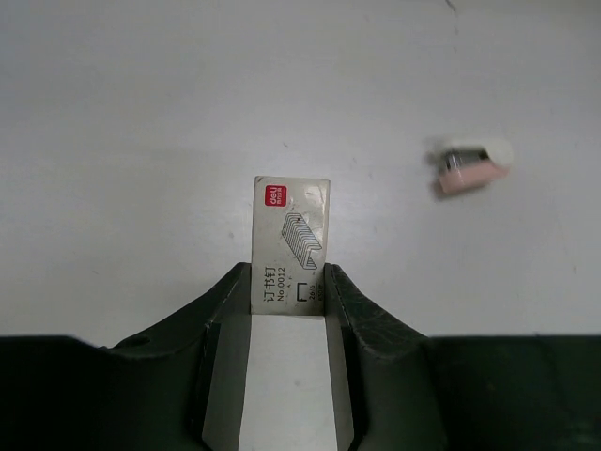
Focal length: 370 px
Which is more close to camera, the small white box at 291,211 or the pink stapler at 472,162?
small white box
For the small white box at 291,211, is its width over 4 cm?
No
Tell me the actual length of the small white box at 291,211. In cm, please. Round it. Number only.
5
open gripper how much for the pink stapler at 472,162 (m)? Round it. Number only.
0.04
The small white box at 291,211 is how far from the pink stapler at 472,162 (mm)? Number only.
214
